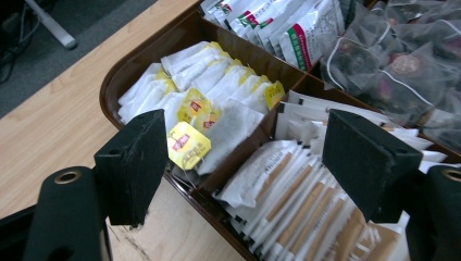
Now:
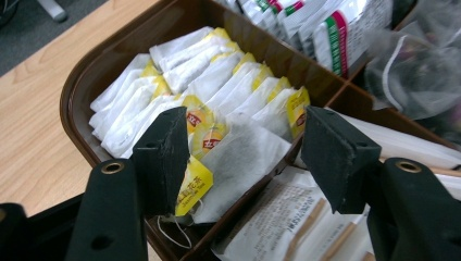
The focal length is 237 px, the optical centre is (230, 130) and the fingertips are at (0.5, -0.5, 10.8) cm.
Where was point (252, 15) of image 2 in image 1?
[237, 30]
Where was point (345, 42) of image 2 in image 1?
[305, 46]
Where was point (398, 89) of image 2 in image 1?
[339, 75]
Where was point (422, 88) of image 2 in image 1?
[355, 73]
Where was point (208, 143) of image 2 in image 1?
[207, 124]
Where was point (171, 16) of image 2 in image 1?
[176, 35]
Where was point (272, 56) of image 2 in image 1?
[254, 60]
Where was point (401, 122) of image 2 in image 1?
[345, 97]
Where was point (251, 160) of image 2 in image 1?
[237, 127]
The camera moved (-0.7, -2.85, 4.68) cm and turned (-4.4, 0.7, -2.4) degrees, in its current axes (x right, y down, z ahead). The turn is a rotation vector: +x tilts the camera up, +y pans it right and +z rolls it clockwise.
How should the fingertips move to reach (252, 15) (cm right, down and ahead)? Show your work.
Match in image 1: (237, 30)
Lens distortion: small
With the camera's turn undone = (237, 30) rotated by (4.4, -0.7, 2.4) degrees = (239, 8)
Shift in x = 239 − 252 = -13 px
Pixels from centre = 239 − 230 = 9 px
Depth = (focal length × move right − pixels from centre × move ahead) ÷ shift = (237 × (-0.7) − 9 × 4.68) ÷ (-13) = (-165.9 − 42.12) ÷ (-13) = -208.02 ÷ (-13) = 16.0 cm
Right of the camera = (x − centre x) × depth ÷ focal length = (252 − 230) × 16.0 ÷ 237 = 1.5 cm
Down from the camera = (y − centre y) × depth ÷ focal length = (15 − 130) × 16.0 ÷ 237 = -7.8 cm
From the fingertips = (right, down, depth) − fingertips = (1.5, -7.8, 16.0) − (0.5, -0.5, 10.8) = (1.0, -7.3, 5.2) cm
Between the fingers? no
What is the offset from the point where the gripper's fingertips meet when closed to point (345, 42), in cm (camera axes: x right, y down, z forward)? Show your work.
Match in image 1: (305, 46)
Lens distortion: small
With the camera's turn undone = (305, 46) rotated by (4.4, -0.7, 2.4) degrees = (308, 29)
Shift in x = 308 − 345 = -37 px
Pixels from centre = 308 − 230 = 78 px
Depth = (focal length × move right − pixels from centre × move ahead) ÷ shift = (237 × (-0.7) − 78 × 4.68) ÷ (-37) = (-165.9 − 365.04) ÷ (-37) = -530.94 ÷ (-37) = 14.3 cm
Right of the camera = (x − centre x) × depth ÷ focal length = (345 − 230) × 14.3 ÷ 237 = 6.9 cm
Down from the camera = (y − centre y) × depth ÷ focal length = (42 − 130) × 14.3 ÷ 237 = -5.3 cm
From the fingertips = (right, down, depth) − fingertips = (6.9, -5.3, 14.3) − (0.5, -0.5, 10.8) = (6.4, -4.8, 3.5) cm
Between the fingers? no
